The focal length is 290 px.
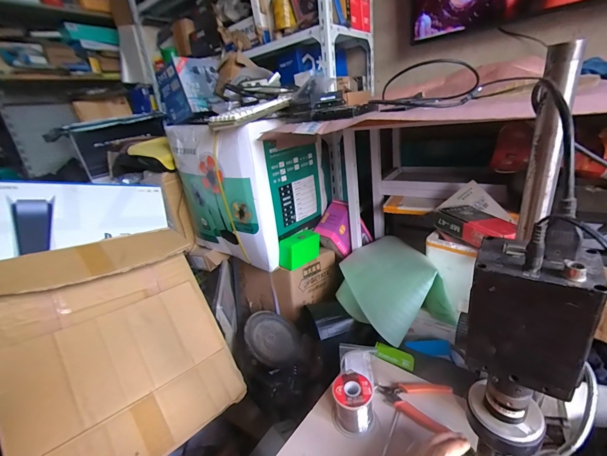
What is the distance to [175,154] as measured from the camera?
105.8 cm

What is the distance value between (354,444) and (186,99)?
106.0 centimetres

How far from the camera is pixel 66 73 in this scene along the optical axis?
4.455 ft

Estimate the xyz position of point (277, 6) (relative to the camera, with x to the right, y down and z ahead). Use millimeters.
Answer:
(-95, -795, 1034)

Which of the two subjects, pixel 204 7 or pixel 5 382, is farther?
pixel 204 7

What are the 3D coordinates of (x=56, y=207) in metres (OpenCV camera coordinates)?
(-0.767, -0.063, 0.892)

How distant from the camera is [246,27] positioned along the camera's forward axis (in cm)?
113.4

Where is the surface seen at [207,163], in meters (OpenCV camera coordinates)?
(-0.309, -0.206, 0.925)

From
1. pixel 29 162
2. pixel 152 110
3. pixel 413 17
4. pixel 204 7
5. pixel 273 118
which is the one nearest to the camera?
pixel 273 118

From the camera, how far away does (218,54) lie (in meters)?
1.259

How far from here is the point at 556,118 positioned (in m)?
0.256

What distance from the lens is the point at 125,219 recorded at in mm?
1062

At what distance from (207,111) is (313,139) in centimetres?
39.2

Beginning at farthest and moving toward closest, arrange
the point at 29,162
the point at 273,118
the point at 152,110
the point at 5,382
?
the point at 29,162
the point at 152,110
the point at 273,118
the point at 5,382

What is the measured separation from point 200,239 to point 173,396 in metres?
0.692

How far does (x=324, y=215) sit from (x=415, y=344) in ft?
1.785

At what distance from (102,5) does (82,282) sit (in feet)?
4.996

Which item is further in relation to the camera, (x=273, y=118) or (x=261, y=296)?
(x=261, y=296)

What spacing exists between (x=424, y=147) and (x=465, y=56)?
0.525 metres

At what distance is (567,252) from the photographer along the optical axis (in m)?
0.180

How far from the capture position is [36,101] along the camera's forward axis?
168.2 cm

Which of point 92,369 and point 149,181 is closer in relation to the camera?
point 92,369

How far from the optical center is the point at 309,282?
107.0cm
